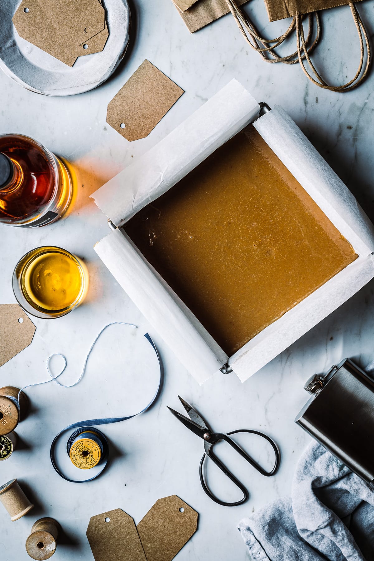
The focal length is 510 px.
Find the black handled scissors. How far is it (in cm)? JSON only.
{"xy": [216, 438], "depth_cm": 56.1}
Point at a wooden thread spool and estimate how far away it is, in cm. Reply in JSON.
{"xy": [86, 450], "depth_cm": 55.1}
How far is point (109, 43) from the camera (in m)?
0.547
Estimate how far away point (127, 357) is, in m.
0.577
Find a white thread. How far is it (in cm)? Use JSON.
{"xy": [65, 363], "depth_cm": 58.2}
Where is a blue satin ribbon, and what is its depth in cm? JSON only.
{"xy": [101, 434], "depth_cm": 57.6}
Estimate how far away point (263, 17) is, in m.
0.547
